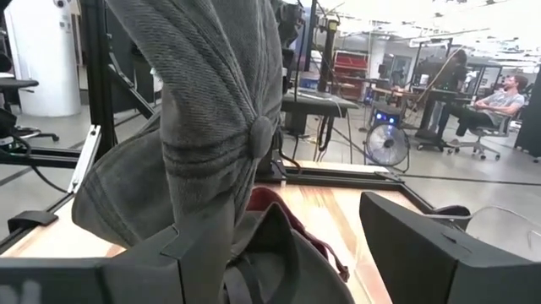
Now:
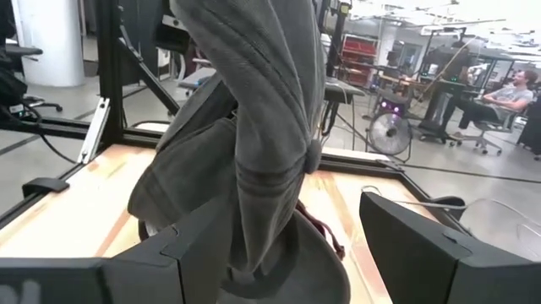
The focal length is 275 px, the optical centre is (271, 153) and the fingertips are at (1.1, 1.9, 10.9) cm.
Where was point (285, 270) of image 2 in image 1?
[287, 297]
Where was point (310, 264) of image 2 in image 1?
[312, 287]
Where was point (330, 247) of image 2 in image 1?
[331, 267]
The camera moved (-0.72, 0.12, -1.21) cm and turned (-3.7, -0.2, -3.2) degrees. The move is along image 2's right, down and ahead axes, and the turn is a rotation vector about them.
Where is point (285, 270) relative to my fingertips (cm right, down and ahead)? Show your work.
In image 1: (287, 297)
Lens distortion: small
Without the rotation = (287, 297) rotated by (3.7, 0.2, 3.2) degrees = (280, 276)
Disparity in y = 276 - 270 = 6 px, too small to triangulate
Estimated depth ~ 33.9 cm
Right of the camera = (x - centre x) * depth / focal length = (285 - 271) * 33.9 / 275 = 1.7 cm
Down from the camera = (y - centre y) * depth / focal length = (270 - 153) * 33.9 / 275 = 14.4 cm
From the fingertips = (right, down, depth) - fingertips = (1.7, 14.4, 33.9) - (1.1, 1.9, 10.9) = (0.6, 12.5, 23.0) cm
Would closing now pinch that exact spot? no
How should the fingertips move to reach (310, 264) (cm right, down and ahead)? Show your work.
In image 1: (312, 287)
Lens distortion: small
Without the rotation = (312, 287) rotated by (3.7, 0.2, 3.2) degrees = (305, 268)
Disparity in x = 305 - 310 = -5 px, too small to triangulate
Estimated depth ~ 33.4 cm
Right of the camera = (x - centre x) * depth / focal length = (310 - 271) * 33.4 / 275 = 4.7 cm
Down from the camera = (y - centre y) * depth / focal length = (264 - 153) * 33.4 / 275 = 13.5 cm
From the fingertips = (right, down, depth) - fingertips = (4.7, 13.5, 33.4) - (1.1, 1.9, 10.9) = (3.6, 11.6, 22.5) cm
Would closing now pinch that exact spot? no
